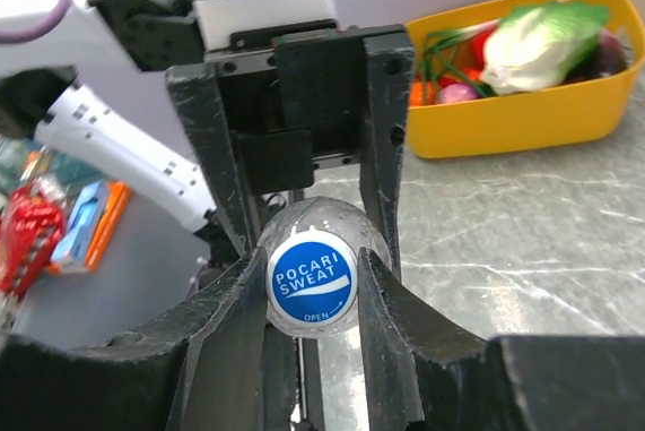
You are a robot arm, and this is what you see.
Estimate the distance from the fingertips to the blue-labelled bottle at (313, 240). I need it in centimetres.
1.1 cm
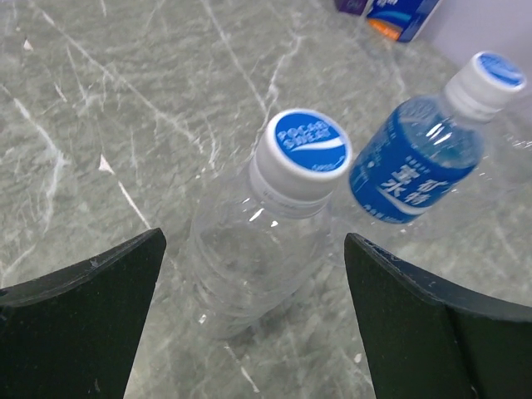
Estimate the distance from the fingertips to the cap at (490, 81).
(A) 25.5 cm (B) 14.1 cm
B
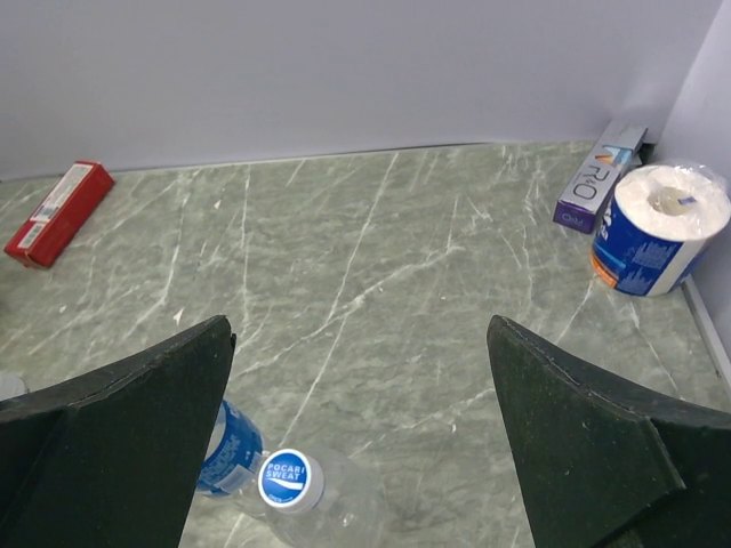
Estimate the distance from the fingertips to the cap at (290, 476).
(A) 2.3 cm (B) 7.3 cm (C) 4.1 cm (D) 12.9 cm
D
